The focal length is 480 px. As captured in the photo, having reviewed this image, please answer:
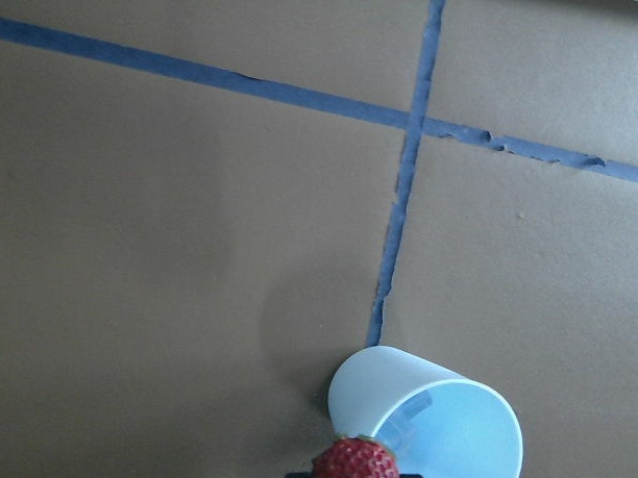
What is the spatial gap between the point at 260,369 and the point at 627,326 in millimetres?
246

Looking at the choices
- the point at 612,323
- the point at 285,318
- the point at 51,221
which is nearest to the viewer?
the point at 51,221

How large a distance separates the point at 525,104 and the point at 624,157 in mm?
81

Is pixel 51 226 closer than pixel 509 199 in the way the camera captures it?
Yes

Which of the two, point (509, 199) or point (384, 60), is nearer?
point (384, 60)

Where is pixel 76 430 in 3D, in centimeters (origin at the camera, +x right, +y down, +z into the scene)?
(-12.3, 9.7, 24.5)

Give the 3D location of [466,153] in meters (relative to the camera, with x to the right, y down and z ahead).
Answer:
(0.086, -0.050, 0.284)

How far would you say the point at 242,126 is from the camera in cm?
25.3

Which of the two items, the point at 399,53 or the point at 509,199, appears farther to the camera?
the point at 509,199

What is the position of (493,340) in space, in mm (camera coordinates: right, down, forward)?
(108, 63, 299)

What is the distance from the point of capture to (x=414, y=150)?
27.6 cm

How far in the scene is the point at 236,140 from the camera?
253 millimetres

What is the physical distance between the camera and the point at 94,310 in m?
0.24

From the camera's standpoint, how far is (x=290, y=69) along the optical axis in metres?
0.26

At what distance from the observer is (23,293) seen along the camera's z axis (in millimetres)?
235

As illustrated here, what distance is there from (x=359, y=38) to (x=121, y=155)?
0.457ft

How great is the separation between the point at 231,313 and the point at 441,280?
4.86 inches

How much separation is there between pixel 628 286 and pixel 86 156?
1.108 ft

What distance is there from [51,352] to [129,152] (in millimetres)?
106

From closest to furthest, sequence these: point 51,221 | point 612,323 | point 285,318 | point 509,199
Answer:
point 51,221 < point 285,318 < point 509,199 < point 612,323

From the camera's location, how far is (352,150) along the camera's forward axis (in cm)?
26.8

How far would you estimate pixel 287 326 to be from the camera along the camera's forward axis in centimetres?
26.7

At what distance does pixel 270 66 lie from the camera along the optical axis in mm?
254
